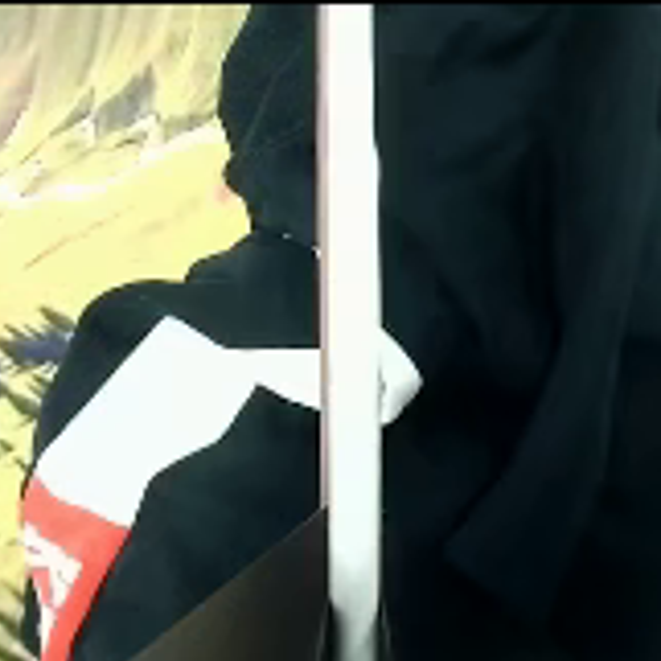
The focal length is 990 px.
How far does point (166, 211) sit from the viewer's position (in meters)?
0.425

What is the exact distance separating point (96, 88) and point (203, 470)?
206mm

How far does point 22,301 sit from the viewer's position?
1.353 ft

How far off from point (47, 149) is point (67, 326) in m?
0.086

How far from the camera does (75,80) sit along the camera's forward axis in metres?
0.450

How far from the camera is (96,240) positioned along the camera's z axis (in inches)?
16.60

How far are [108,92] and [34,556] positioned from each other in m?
0.215

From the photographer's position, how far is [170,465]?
13.06 inches

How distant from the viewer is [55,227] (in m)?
0.425

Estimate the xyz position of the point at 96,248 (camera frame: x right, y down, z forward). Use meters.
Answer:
(-0.099, -0.035, 0.420)

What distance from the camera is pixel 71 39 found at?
17.97 inches

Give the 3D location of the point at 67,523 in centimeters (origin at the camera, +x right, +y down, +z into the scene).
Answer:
(-8.9, 6.5, 33.1)

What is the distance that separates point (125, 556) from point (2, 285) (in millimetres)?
149

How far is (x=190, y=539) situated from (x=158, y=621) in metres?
0.028

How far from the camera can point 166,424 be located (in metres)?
0.336

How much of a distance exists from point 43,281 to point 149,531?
0.140m

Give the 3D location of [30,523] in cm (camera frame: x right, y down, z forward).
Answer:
(-10.3, 6.6, 33.7)

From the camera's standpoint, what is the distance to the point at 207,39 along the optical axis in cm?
45.5
